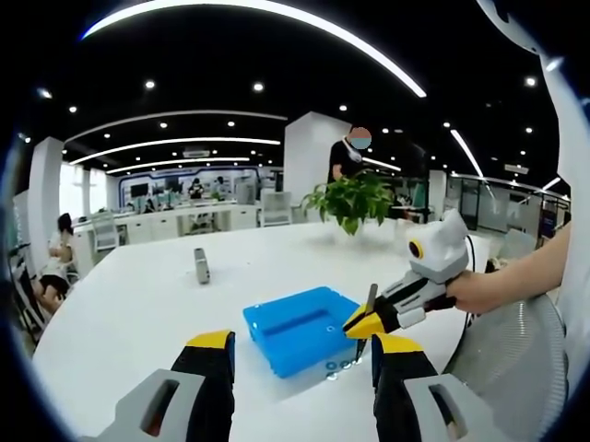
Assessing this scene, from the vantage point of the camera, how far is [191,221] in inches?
147.44

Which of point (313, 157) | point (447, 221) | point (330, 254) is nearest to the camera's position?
point (447, 221)

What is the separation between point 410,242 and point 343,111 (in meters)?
3.741

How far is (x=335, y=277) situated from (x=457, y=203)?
218.81 inches

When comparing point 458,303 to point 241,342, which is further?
point 241,342

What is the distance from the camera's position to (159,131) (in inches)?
118.54

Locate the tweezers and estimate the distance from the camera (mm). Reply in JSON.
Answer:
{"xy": [371, 296], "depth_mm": 220}

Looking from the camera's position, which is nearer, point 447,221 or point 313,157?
point 447,221

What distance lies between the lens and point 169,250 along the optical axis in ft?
2.346

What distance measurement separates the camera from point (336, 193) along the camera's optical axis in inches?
29.85

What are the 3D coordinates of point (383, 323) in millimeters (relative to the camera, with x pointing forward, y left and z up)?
(197, -89, -95)

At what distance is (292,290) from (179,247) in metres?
0.635

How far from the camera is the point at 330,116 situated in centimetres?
315.6

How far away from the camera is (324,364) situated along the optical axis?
0.238m

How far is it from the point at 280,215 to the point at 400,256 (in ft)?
8.148

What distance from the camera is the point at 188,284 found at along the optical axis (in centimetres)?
44.6

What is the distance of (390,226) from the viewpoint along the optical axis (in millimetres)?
1405

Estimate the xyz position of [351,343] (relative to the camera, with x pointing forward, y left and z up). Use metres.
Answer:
(0.275, -0.073, -0.164)
